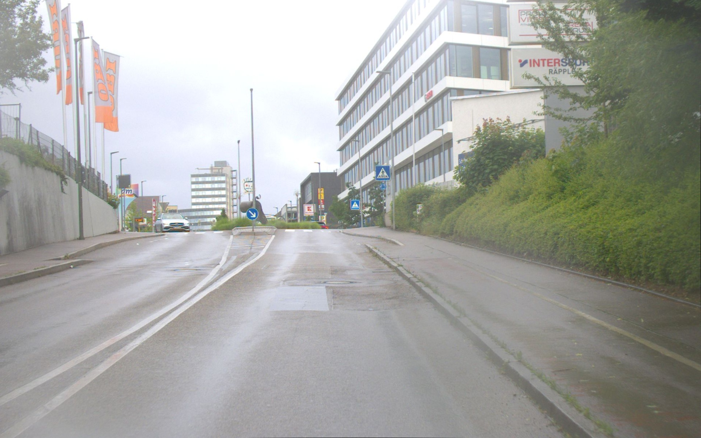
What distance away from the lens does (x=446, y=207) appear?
51815 millimetres

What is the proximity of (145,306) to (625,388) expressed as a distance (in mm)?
10650

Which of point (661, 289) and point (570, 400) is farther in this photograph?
point (661, 289)

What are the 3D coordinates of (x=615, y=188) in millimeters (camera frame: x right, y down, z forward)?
(5324, -507, 24945)

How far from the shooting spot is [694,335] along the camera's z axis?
11.8m

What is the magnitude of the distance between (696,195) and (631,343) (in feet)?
30.5

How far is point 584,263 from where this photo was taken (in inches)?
868

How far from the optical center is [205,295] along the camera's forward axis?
20155 millimetres

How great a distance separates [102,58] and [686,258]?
177 feet

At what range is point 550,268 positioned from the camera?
2194 centimetres

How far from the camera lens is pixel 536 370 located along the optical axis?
10407 millimetres

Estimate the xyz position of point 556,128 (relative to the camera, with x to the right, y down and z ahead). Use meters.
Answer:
(7.58, -3.12, 45.59)

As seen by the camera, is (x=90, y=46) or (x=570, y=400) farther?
(x=90, y=46)

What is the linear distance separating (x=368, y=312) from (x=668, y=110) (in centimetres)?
485

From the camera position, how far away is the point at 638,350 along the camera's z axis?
10.9 metres

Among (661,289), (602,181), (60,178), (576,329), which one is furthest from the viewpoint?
(60,178)

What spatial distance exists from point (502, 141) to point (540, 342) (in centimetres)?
3369

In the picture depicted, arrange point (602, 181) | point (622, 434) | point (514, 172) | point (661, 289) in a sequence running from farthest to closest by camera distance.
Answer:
point (514, 172) → point (602, 181) → point (661, 289) → point (622, 434)

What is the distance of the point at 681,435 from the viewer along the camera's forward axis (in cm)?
725

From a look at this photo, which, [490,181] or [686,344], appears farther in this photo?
[490,181]

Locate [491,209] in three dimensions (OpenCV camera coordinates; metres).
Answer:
(4.15, -0.14, 36.19)

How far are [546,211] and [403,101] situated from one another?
121 feet

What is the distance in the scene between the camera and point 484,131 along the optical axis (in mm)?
55524
